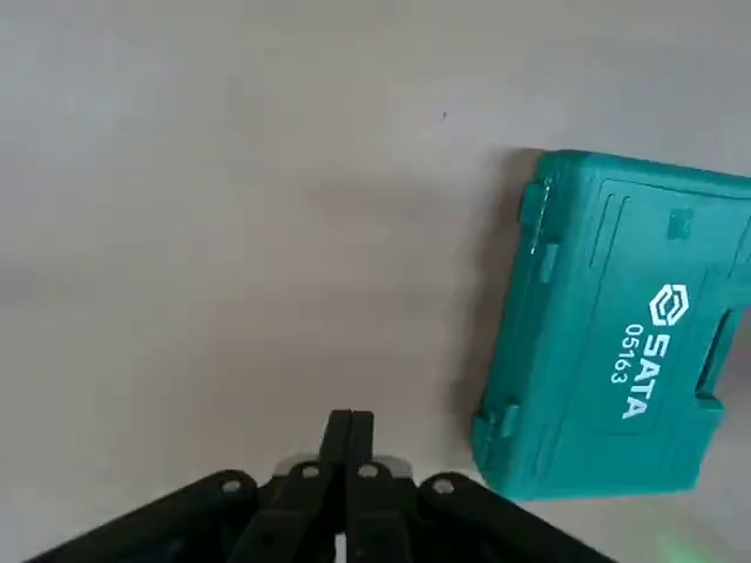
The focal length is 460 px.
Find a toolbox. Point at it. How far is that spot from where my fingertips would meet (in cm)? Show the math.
Where the fingertips would meet: at (353, 435), depth ≈ 15.6 cm
Toolbox: at (629, 292), depth ≈ 39.9 cm
Forward = object depth - fingertip depth = 39.9 - 15.6 = 24.3 cm
Right of the fingertips ≈ 23.0 cm
Down from the fingertips ≈ -4.7 cm
Straight-line distance = sqrt(forward^2 + right^2 + down^2) = sqrt(24.3^2 + 23.0^2 + (-4.7)^2) = 33.8 cm
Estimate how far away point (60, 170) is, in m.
0.32
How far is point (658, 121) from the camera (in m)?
0.45
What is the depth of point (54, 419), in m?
0.38
